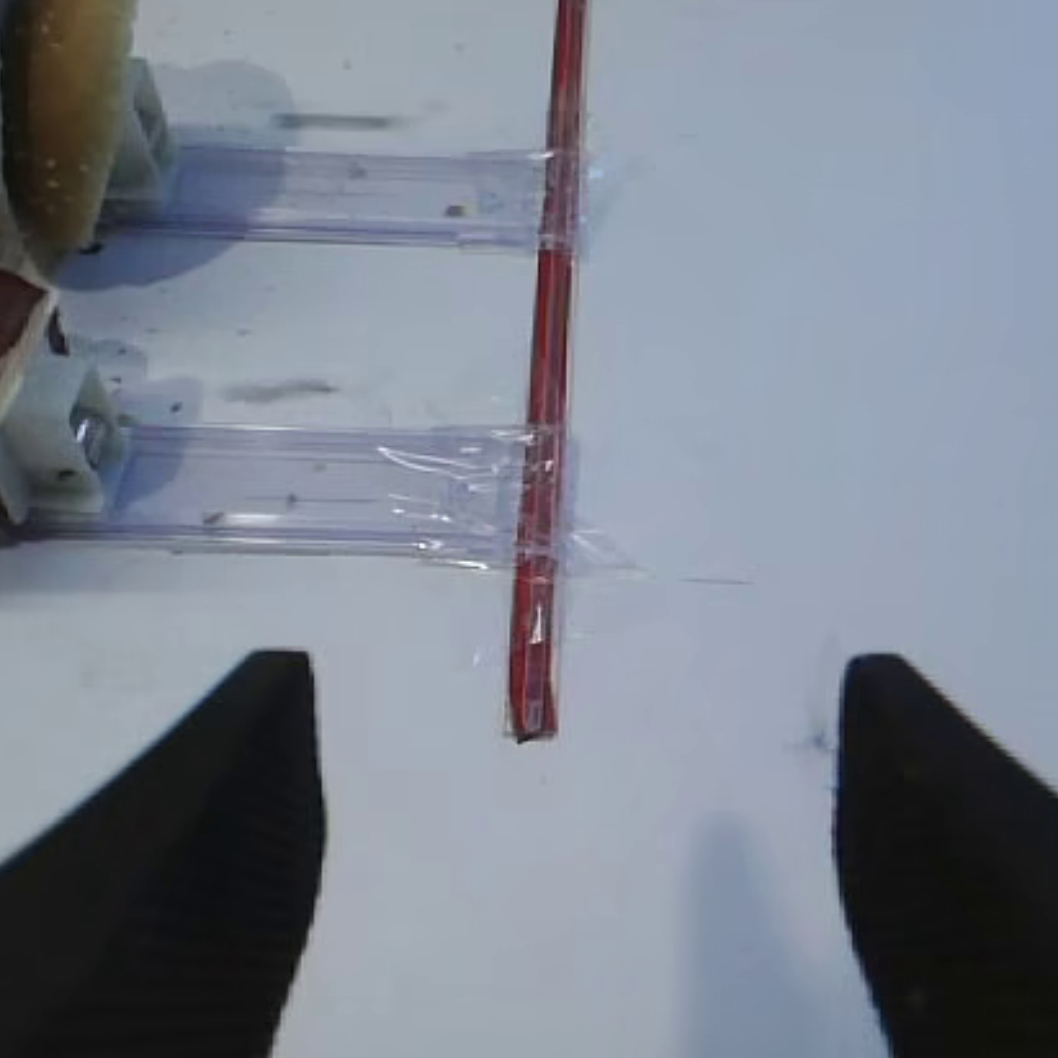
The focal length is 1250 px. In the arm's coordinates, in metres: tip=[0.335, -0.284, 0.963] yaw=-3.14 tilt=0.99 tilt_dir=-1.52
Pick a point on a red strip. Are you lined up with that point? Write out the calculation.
Red strip: at (565, 129)
Where the gripper would land if lowered straight down: (625, 1039)
Offset right in the picture ≈ -0.017 m
Offset up in the picture ≈ 0.273 m
Picture right, in the arm's axes = (cos(yaw), sin(yaw)) = (cos(-3.14), sin(-3.14)) = (-1.000, -0.002)
Picture up, in the arm's axes = (-sin(yaw), cos(yaw)) = (0.002, -1.000)
Move = offset right * picture right + offset up * picture up = -0.017 * (-1.000, -0.002) + 0.273 * (0.002, -1.000) = (0.018, -0.273) m
New position = tip + move = (0.335, -0.284) + (0.018, -0.273) = (0.353, -0.557) m
Length of the move = sqrt(0.018^2 + (-0.273)^2) = 0.274 m
Lined up (within 0.02 m)? 0.274 >= 0.02, so no
